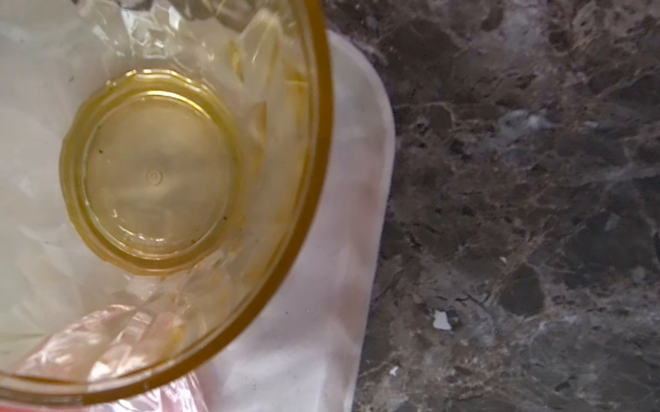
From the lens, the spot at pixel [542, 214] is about 7.1 inches away.
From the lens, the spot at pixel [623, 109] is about 7.4 inches away.
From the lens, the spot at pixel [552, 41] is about 7.2 inches away.
